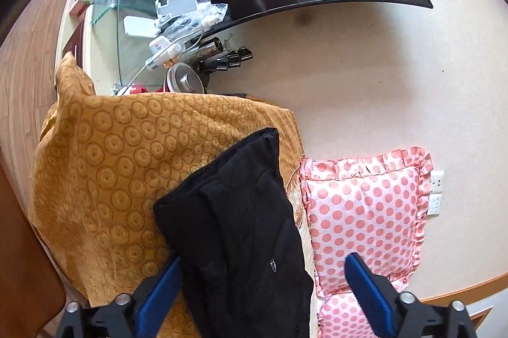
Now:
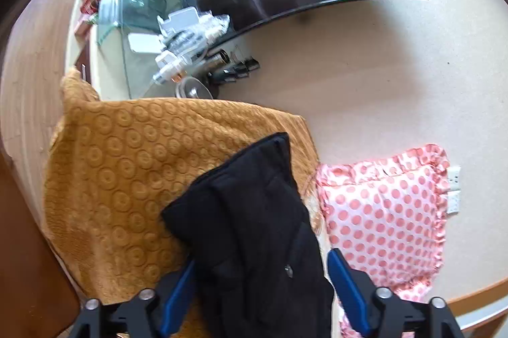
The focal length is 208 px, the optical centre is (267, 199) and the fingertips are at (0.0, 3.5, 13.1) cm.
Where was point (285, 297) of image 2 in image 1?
[269, 291]
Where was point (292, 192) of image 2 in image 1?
[279, 188]
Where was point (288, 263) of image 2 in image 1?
[272, 258]
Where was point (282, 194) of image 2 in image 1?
[269, 191]
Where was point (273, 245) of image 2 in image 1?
[258, 241]
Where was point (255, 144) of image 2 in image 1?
[246, 139]
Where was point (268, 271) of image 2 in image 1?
[252, 266]
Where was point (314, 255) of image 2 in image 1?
[297, 249]
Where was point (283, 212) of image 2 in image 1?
[270, 208]
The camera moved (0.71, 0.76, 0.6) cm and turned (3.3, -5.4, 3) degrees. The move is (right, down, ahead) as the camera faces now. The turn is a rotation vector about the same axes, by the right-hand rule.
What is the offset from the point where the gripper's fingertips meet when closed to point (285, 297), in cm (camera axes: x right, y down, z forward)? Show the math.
In image 1: (269, 291)
Lens distortion: small
Corrected for the turn = (269, 291) rotated by (-3.3, 5.4, -3) degrees = (294, 306)
Disparity in x = 294 - 285 = 9 px, too small to triangulate
Depth ≈ 15.9 cm
Right of the camera ≈ 1.5 cm
Down from the camera ≈ 8.2 cm
From the fingertips = (right, down, depth) - fingertips = (1.5, 8.2, 15.9) - (0.0, 3.5, 13.1) = (1.5, 4.7, 2.8) cm
Between the fingers? no
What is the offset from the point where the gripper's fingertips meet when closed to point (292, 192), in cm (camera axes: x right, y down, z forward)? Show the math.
In image 1: (279, 188)
Lens distortion: small
Corrected for the turn = (279, 188) rotated by (-3.3, 5.4, -3) degrees = (299, 199)
Disparity in x = 299 - 292 = 7 px, too small to triangulate
Depth ≈ 21.7 cm
Right of the camera = (x - centre x) × depth / focal length = (292 - 267) × 21.7 / 208 = 2.6 cm
Down from the camera = (y - centre y) × depth / focal length = (192 - 199) × 21.7 / 208 = -0.7 cm
From the fingertips = (right, down, depth) - fingertips = (2.6, -0.7, 21.7) - (0.0, 3.5, 13.1) = (2.6, -4.2, 8.6) cm
Between the fingers? no
